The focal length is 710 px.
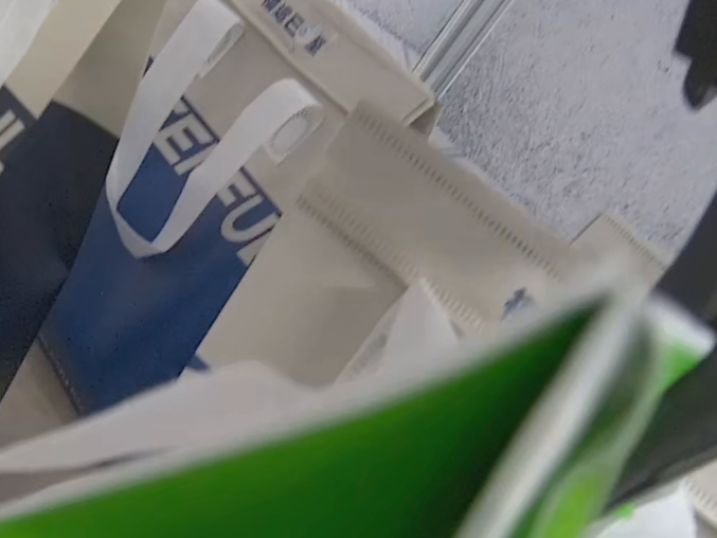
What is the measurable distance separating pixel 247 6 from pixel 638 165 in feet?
1.761

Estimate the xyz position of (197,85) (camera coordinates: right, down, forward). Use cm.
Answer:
(-8.8, -9.1, 39.7)

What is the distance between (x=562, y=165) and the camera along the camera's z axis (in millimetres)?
876

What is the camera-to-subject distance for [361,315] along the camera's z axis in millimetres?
218

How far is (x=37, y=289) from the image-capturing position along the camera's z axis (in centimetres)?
30.8

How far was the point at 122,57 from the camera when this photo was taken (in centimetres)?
26.6

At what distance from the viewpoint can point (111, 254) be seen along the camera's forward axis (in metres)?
0.385

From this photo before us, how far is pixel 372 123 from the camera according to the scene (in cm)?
21.4

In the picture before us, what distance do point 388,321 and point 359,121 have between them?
0.052 metres

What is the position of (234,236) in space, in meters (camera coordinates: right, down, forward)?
(-0.063, -0.014, 0.366)

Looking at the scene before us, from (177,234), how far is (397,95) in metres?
0.122

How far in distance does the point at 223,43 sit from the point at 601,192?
21.51 inches

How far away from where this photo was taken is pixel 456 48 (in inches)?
35.80

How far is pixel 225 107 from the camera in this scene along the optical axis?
390 mm

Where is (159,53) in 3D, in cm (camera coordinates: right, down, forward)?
(-11.2, -11.1, 40.6)

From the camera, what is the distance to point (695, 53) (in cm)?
17.1
